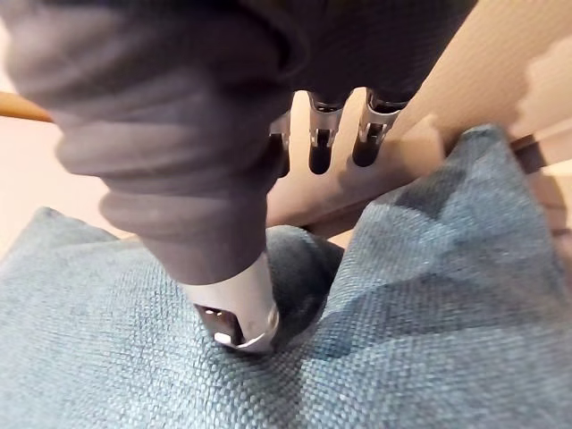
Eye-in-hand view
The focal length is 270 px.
The distance between the camera and the cushion seen at <420, 295> comes out to 8.6 centimeters.
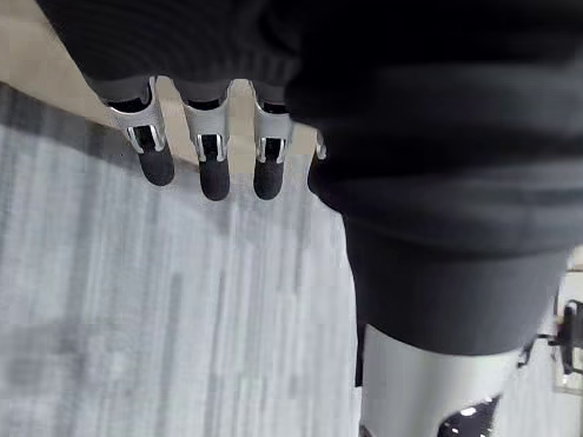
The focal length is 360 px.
The distance between the camera and the spot at pixel <22, 67> comes out to 45.9 centimeters.
